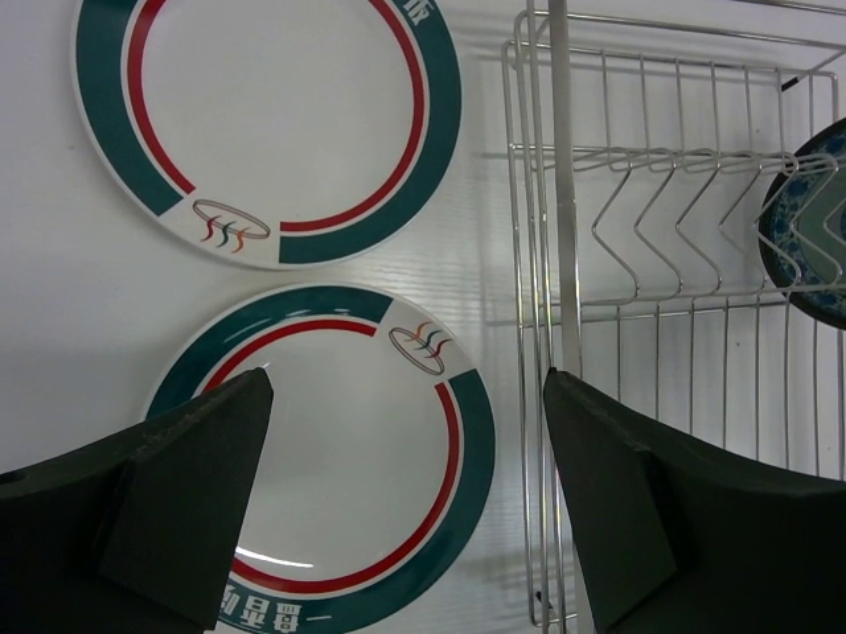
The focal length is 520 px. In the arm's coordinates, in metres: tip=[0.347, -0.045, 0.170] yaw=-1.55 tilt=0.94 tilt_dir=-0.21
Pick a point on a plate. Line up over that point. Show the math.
Plate: at (235, 115)
Going straight down, the gripper lands at: (334, 359)
Gap right in the picture ≈ -0.055 m
Gap up in the picture ≈ 0.135 m
Picture right, in the arm's axes = (cos(yaw), sin(yaw)) = (cos(-1.55), sin(-1.55)) = (0.021, -1.000)
Picture up, in the arm's axes = (-sin(yaw), cos(yaw)) = (1.000, 0.021)
Move = gap right × picture right + gap up × picture up = -0.055 × (0.021, -1.000) + 0.135 × (1.000, 0.021) = (0.134, 0.058) m
Target = tip + move = (0.347, -0.045) + (0.134, 0.058) = (0.481, 0.013) m
Distance to move = √(0.134² + 0.058²) = 0.146 m
Already lined up (within 0.02 m)? 0.146 ≥ 0.02, so no
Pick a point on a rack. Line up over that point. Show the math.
Rack: at (656, 144)
Going straight down, the gripper lands at: (334, 359)
Gap right in the picture ≈ 0.227 m
Gap up in the picture ≈ 0.148 m
Picture right, in the arm's axes = (cos(yaw), sin(yaw)) = (cos(-1.55), sin(-1.55)) = (0.021, -1.000)
Picture up, in the arm's axes = (-sin(yaw), cos(yaw)) = (1.000, 0.021)
Move = gap right × picture right + gap up × picture up = 0.227 × (0.021, -1.000) + 0.148 × (1.000, 0.021) = (0.153, -0.224) m
Target = tip + move = (0.347, -0.045) + (0.153, -0.224) = (0.500, -0.269) m
Distance to move = √(0.153² + (-0.224)²) = 0.271 m
Already lined up (within 0.02 m)? 0.271 ≥ 0.02, so no
